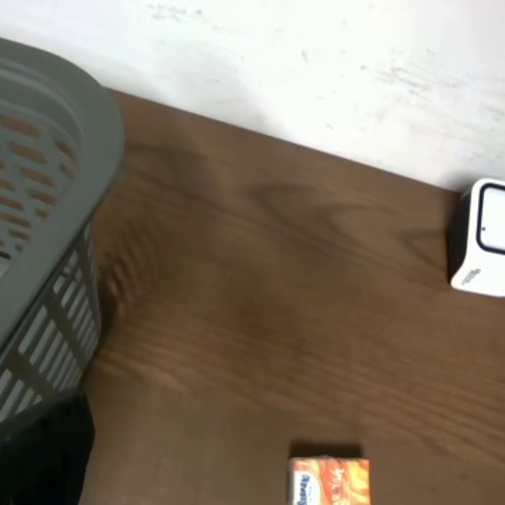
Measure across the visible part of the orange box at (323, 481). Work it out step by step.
True size ≈ 6.9 cm
Edges: (292, 481), (368, 481)
Size in the image = 368 - 292 = 76 px
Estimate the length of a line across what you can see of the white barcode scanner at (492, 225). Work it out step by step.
True size ≈ 14.0 cm
Edges: (489, 294), (495, 179)
Size in the image = √((495 - 489)² + (294 - 179)²) = 115 px
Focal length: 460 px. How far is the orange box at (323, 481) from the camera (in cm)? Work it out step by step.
Depth = focal length × true size / size in the image = 460 × 6.9 / 76 = 41.8 cm
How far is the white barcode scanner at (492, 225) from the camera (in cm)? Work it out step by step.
Depth = focal length × true size / size in the image = 460 × 14.0 / 115 = 56.0 cm
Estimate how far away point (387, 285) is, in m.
0.55
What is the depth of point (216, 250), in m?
0.53
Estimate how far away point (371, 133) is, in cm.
59.5
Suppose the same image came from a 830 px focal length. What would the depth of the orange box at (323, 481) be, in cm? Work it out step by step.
Depth = focal length × true size / size in the image = 830 × 6.9 / 76 = 75.4 cm
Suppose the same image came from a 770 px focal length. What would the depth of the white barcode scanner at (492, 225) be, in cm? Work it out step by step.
Depth = focal length × true size / size in the image = 770 × 14.0 / 115 = 93.7 cm
